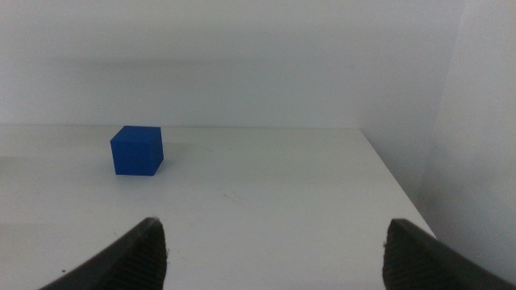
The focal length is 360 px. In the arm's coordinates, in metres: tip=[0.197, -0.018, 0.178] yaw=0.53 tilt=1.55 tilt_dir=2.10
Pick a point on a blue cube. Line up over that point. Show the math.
Blue cube: at (137, 144)
Going straight down, the gripper lands: below the image
Offset right in the image ≈ -0.161 m
Offset up in the image ≈ 0.343 m
Image right, in the arm's axes = (cos(yaw), sin(yaw)) = (cos(0.53), sin(0.53)) = (0.863, 0.506)
Image up, in the arm's axes = (-sin(yaw), cos(yaw)) = (-0.506, 0.863)
Move = offset right · image right + offset up · image up = -0.161 · (0.863, 0.506) + 0.343 · (-0.506, 0.863) = (-0.313, 0.215) m
Goal = tip + move = (0.197, -0.018) + (-0.313, 0.215) = (-0.116, 0.197) m
Distance to move = √((-0.313)² + 0.215²) = 0.380 m
Lined up already (within 0.02 m)? 0.380 ≥ 0.02, so no
